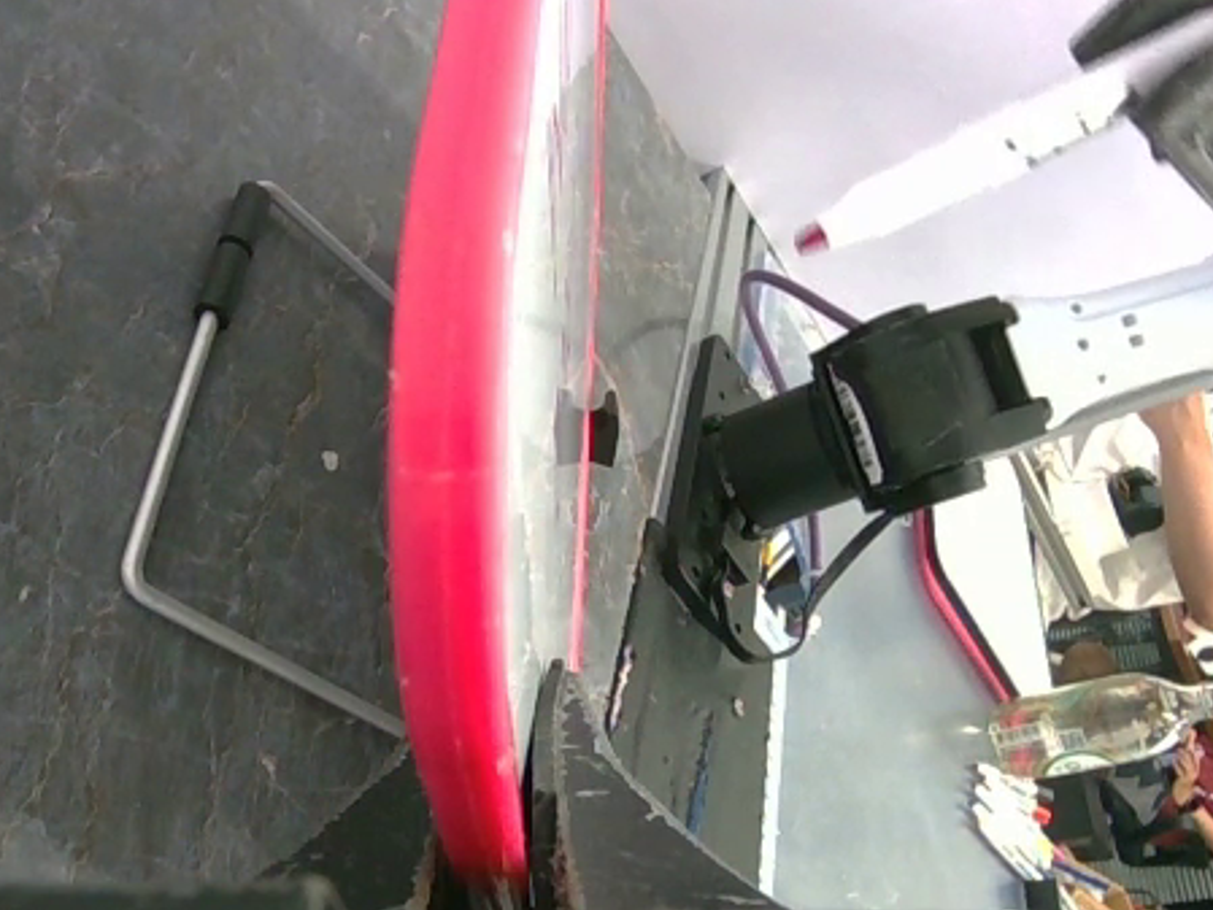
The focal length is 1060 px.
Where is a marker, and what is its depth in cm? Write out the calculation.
Position in the image: (1009, 141)
Edge pixels: (796, 249), (1125, 85)
Apparent span = √((1125 − 796)² + (249 − 85)²) = 368 px
Actual span ≈ 6.2 cm
Depth = focal length × actual span / apparent span = 1060 × 6.2 / 368 = 17.9 cm
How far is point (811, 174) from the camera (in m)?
0.742
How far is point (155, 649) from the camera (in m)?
0.251
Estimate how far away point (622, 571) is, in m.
0.450
